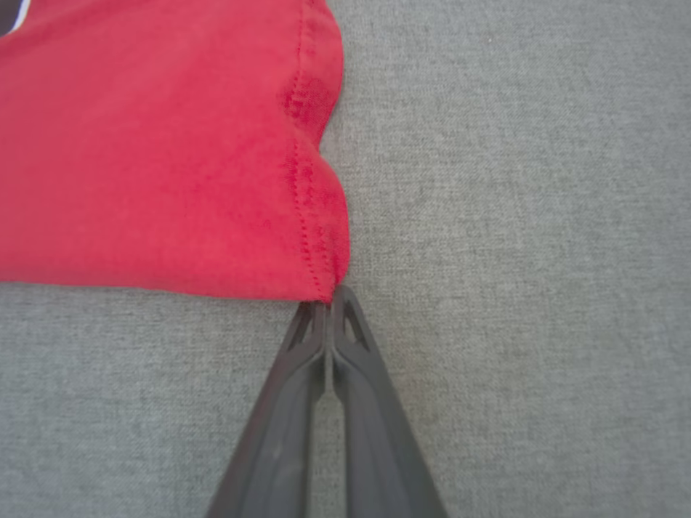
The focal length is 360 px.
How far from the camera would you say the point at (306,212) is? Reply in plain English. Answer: Estimated at 10.0 centimeters.
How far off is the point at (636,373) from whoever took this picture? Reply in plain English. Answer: It's 9.9 centimeters away.
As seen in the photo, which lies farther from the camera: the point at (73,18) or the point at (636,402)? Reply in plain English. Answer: The point at (73,18) sits farther back.
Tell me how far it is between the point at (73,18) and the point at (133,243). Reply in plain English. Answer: My estimate is 10.9 centimeters.
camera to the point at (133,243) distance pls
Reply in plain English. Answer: Somewhere near 10.1 centimeters.
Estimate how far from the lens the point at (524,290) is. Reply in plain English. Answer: It's roughly 10.5 centimeters from the lens.
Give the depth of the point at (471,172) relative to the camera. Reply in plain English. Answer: Roughly 11.7 centimeters from the viewpoint.
